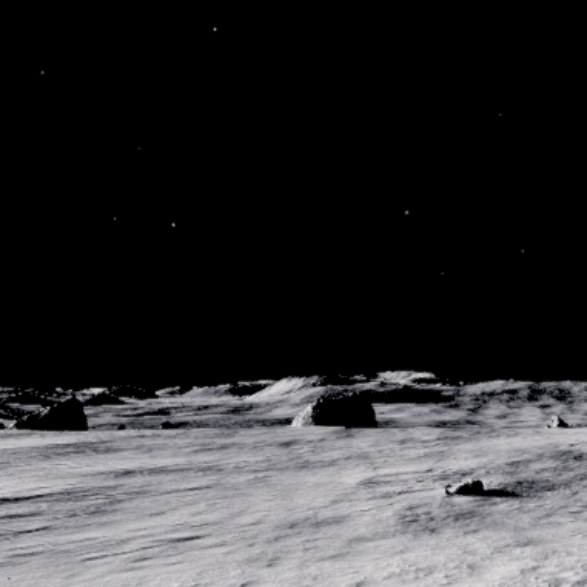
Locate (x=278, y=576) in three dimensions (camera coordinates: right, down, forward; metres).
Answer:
(-0.27, 5.46, 8.82)

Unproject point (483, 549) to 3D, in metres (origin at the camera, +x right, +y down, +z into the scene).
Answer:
(4.06, 5.54, 9.48)

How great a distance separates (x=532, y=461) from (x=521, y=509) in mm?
14879

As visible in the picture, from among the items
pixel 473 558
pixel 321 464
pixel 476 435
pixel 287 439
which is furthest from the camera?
pixel 287 439

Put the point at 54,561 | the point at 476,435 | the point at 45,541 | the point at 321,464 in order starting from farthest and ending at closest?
the point at 476,435 > the point at 321,464 > the point at 45,541 > the point at 54,561

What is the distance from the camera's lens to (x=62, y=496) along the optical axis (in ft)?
72.6

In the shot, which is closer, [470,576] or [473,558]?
[470,576]

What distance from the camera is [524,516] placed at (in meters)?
12.8

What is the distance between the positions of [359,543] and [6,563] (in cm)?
828

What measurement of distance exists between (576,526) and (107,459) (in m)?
36.1

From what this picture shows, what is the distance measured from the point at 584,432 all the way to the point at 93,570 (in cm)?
4472

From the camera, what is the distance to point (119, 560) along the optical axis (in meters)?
11.2

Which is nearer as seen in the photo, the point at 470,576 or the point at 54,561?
the point at 470,576

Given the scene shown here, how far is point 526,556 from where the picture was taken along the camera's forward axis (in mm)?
8434

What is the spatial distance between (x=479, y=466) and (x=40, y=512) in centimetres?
2140

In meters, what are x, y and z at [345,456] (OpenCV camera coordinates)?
(3.90, 12.16, 34.18)

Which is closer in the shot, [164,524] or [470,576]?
[470,576]

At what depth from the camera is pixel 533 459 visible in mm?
27386

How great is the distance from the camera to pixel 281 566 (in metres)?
9.59

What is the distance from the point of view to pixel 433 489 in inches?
765

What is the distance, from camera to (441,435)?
4804 centimetres

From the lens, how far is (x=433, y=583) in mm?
7288

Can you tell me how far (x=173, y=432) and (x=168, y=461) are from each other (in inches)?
1231
